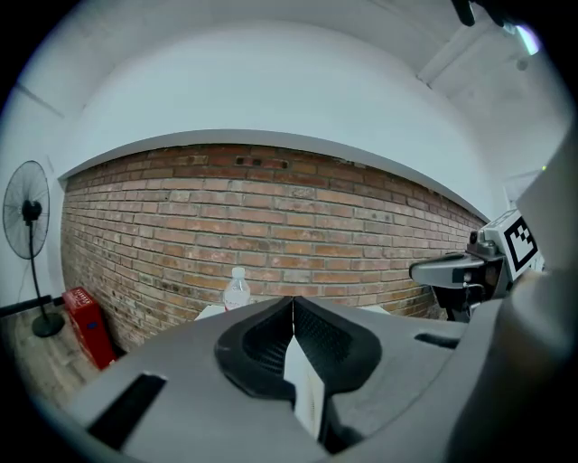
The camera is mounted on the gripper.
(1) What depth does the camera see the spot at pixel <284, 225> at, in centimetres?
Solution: 54.7cm
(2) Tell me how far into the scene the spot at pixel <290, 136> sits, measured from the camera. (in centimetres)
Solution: 43.5cm
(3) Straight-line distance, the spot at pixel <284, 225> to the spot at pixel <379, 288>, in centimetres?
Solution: 57.1cm
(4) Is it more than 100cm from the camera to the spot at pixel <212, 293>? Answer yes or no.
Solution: no
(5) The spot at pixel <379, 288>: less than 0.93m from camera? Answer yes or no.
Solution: yes
